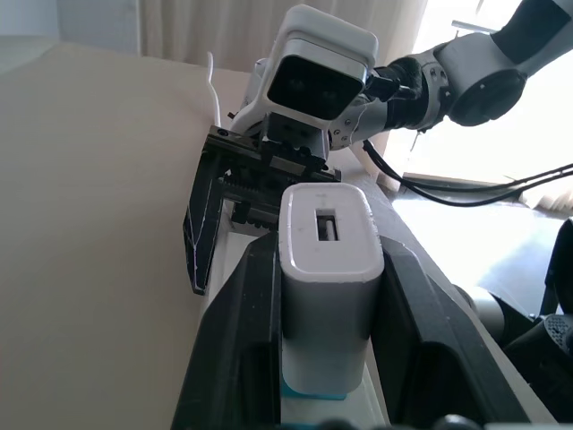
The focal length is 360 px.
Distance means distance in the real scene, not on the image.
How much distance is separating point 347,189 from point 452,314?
1.75 inches

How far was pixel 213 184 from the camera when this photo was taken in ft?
0.582

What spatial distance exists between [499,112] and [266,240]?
0.307 metres

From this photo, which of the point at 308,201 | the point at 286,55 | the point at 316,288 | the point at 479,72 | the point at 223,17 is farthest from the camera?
the point at 223,17

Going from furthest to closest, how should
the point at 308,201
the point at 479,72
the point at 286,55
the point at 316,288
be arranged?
1. the point at 479,72
2. the point at 286,55
3. the point at 308,201
4. the point at 316,288

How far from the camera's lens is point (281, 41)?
0.164 meters

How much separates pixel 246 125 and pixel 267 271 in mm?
150

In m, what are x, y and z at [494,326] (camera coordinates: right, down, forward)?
(0.234, 0.124, 0.393)

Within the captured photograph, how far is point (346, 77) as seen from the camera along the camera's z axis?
162 mm

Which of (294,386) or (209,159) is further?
(209,159)

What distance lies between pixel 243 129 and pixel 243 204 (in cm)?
5.1

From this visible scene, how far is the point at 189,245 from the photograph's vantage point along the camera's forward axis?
0.525 feet

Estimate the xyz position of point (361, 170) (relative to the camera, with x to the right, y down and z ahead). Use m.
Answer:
(0.079, -0.048, 0.376)

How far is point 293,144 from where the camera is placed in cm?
18.4

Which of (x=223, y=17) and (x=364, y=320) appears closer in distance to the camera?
(x=364, y=320)

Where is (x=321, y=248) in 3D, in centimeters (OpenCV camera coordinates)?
(0.8, 0.7, 8.0)

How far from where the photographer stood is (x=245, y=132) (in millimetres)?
213

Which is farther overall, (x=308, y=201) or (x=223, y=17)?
(x=223, y=17)

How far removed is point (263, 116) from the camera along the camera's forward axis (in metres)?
0.197

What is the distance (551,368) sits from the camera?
314 millimetres

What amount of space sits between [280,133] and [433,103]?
0.186 metres

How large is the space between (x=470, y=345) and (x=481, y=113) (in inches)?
12.03

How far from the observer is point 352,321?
0.080 meters
